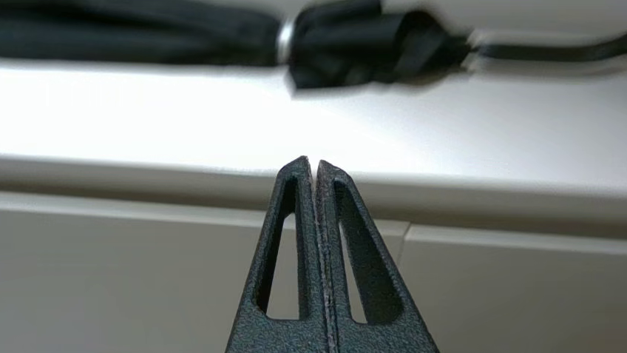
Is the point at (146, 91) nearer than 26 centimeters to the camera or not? no
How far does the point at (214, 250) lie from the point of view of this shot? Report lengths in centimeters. about 39.9 centimeters
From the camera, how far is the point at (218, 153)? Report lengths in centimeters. about 36.2 centimeters
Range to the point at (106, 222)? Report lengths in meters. about 0.386 meters
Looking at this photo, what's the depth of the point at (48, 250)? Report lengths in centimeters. about 41.5 centimeters
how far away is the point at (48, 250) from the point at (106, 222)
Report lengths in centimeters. about 7.9 centimeters
